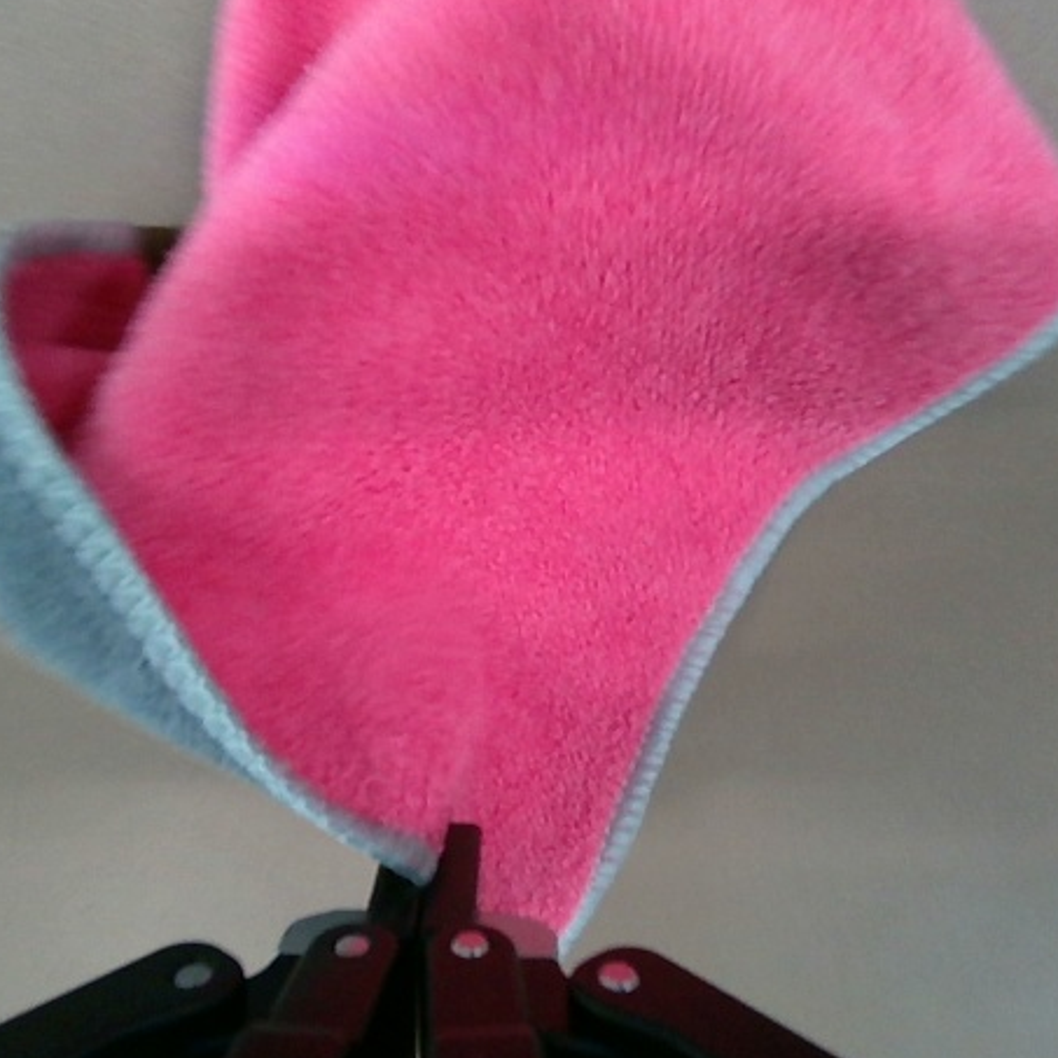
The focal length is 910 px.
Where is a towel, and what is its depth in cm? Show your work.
Position in the image: (391, 486)
Edge pixels: (210, 92), (772, 552)
Apparent size = sqrt((772 - 210)^2 + (552 - 92)^2) = 726 px
True size ≈ 13.3 cm
Distance from the camera = focal length * true size / apparent size = 910 * 13.3 / 726 = 16.7 cm
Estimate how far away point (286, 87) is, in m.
0.15
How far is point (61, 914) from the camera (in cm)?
23.8
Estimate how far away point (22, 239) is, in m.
0.15
